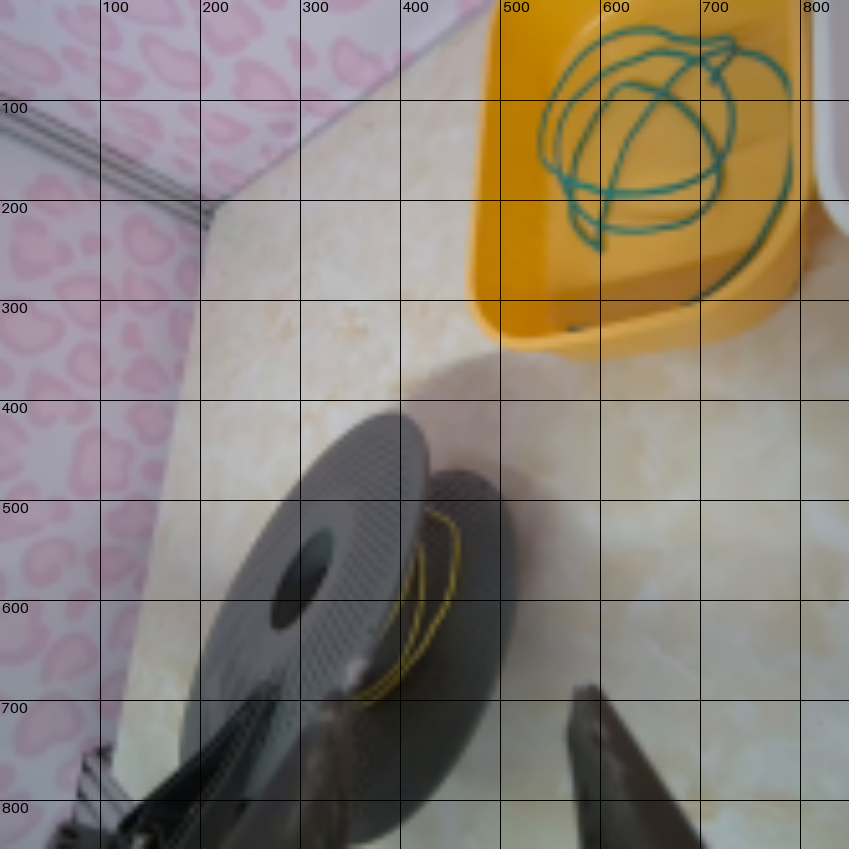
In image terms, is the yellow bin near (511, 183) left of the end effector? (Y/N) N
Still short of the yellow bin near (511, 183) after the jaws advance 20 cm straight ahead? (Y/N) Y
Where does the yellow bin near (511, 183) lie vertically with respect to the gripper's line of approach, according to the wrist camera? 5.9 cm up
